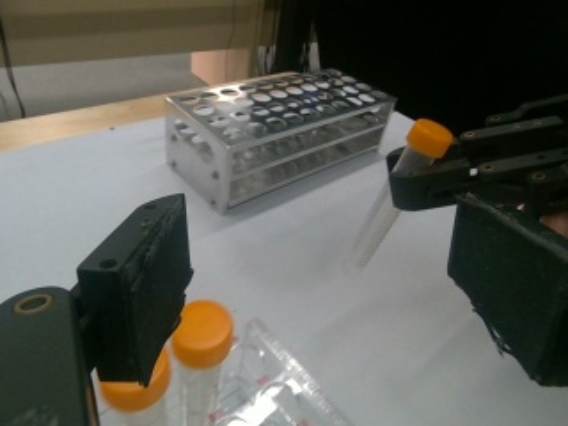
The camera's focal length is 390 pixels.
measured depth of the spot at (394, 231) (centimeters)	37.7
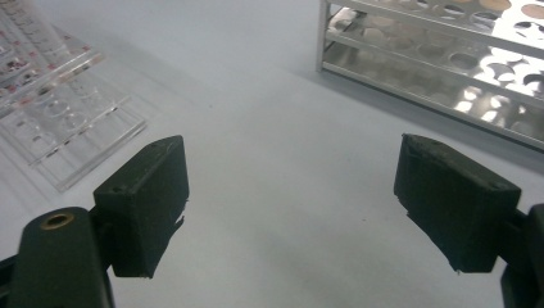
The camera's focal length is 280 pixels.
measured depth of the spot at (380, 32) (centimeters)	21.1
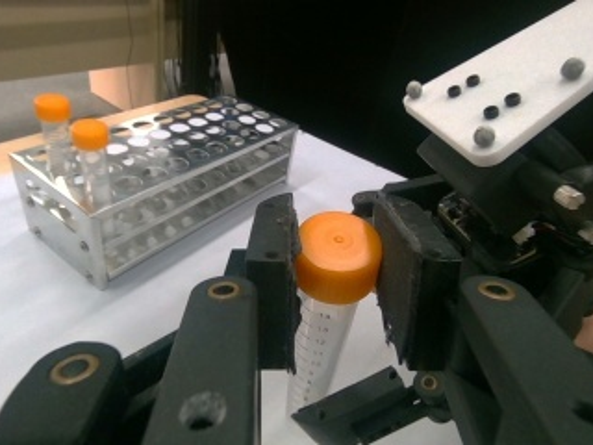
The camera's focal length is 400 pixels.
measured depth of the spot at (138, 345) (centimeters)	27.4
